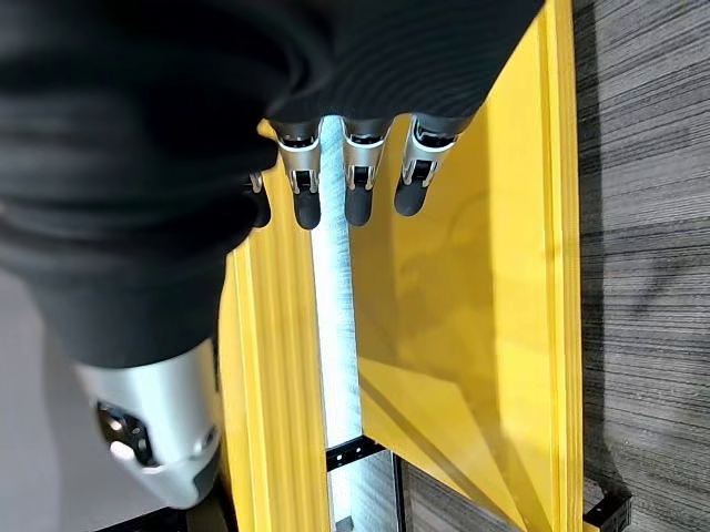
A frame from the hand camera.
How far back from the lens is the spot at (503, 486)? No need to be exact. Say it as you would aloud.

forty-eight centimetres

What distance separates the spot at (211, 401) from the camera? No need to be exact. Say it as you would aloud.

eight centimetres

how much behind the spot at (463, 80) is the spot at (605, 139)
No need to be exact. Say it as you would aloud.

forty-one centimetres

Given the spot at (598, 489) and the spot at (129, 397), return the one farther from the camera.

the spot at (598, 489)

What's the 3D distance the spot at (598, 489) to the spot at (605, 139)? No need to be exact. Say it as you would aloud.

fifty-three centimetres

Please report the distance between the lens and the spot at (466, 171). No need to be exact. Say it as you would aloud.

forty-eight centimetres

